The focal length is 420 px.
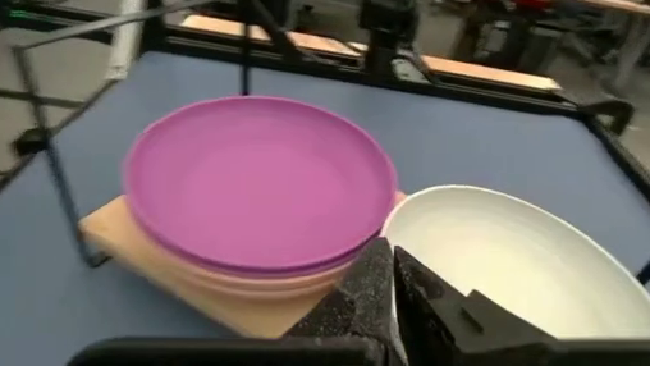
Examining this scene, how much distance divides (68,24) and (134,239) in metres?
0.513

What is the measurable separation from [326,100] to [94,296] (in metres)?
0.388

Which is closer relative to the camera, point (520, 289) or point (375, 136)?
point (520, 289)

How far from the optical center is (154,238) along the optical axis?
0.825 feet

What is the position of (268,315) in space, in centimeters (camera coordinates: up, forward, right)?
(-8.6, 27.2, -3.7)

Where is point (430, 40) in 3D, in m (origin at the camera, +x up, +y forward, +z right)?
(1.107, 3.176, 0.820)

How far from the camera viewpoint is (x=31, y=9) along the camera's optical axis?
0.663 meters

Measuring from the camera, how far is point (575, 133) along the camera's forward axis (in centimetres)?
63.3

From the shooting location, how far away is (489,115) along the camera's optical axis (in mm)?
635

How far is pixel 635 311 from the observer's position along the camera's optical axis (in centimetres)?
26.2

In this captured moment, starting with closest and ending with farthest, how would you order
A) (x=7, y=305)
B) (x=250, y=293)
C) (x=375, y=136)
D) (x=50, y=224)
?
1. (x=250, y=293)
2. (x=7, y=305)
3. (x=50, y=224)
4. (x=375, y=136)

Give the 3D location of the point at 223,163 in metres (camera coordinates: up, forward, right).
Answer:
(0.016, 0.340, -0.081)

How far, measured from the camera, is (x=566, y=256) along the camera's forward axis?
1.010 feet

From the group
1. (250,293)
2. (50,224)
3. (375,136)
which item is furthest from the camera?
(375,136)

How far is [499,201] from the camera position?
12.67 inches

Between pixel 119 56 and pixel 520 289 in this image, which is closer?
pixel 520 289

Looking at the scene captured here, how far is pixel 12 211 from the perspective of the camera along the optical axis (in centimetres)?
36.2

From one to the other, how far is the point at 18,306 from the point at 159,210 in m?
0.126

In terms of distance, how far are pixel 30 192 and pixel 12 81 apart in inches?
85.12

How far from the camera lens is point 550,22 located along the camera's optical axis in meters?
2.652

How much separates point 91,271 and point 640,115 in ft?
11.578

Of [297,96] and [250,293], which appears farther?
[297,96]

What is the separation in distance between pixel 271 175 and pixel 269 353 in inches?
12.09
